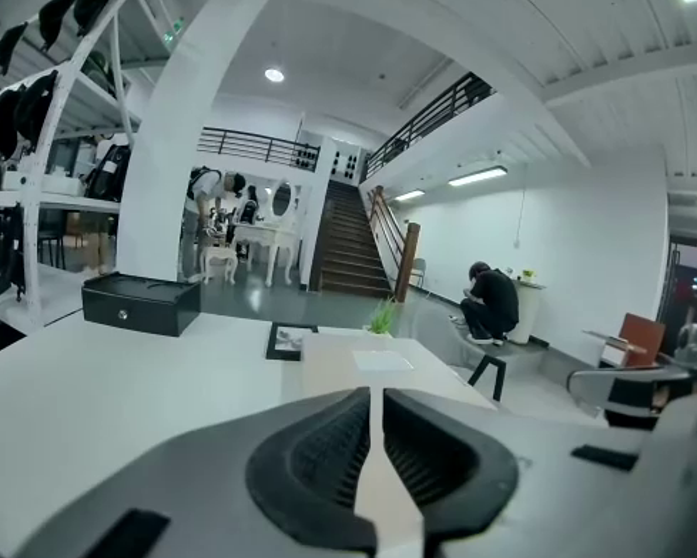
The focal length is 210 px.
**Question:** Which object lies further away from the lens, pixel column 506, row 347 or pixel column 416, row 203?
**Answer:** pixel column 416, row 203

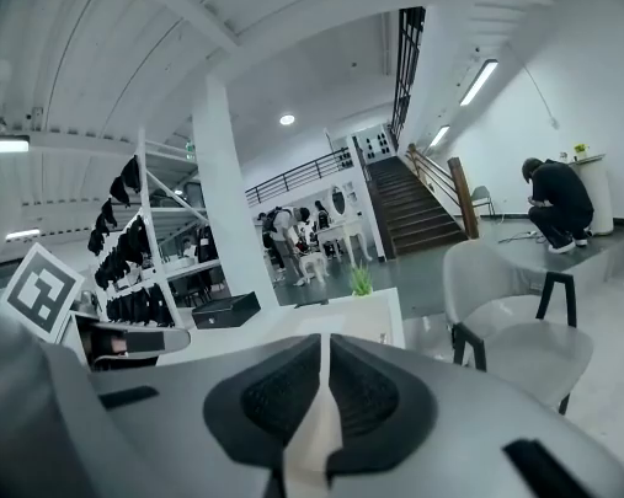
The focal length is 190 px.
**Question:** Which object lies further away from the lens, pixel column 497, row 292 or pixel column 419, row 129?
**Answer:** pixel column 419, row 129

